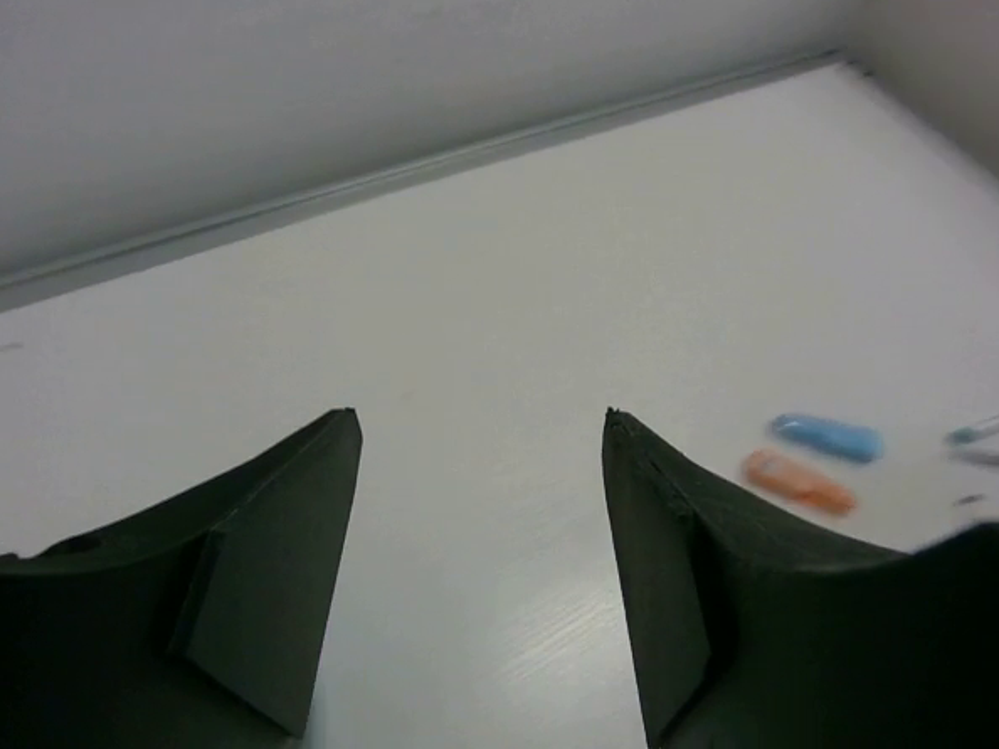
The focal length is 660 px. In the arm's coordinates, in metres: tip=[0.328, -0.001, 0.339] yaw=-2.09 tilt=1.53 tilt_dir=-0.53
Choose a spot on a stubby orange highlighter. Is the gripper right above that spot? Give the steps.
Stubby orange highlighter: pixel (779, 475)
Going straight down, the gripper lands at: (441, 699)
Gap right in the picture ≈ 0.259 m
Gap up in the picture ≈ 0.157 m
Picture right, in the arm's axes = (cos(yaw), sin(yaw)) = (cos(-2.09), sin(-2.09)) = (-0.496, -0.868)
Picture up, in the arm's axes = (-sin(yaw), cos(yaw)) = (0.868, -0.496)
Move = gap right · picture right + gap up · picture up = 0.259 · (-0.496, -0.868) + 0.157 · (0.868, -0.496) = (0.008, -0.303) m
Goal = tip + move = (0.328, -0.001) + (0.008, -0.303) = (0.336, -0.304) m
Length of the move = √(0.008² + (-0.303)²) = 0.303 m
Lined up (within 0.02 m)? 0.303 ≥ 0.02, so no
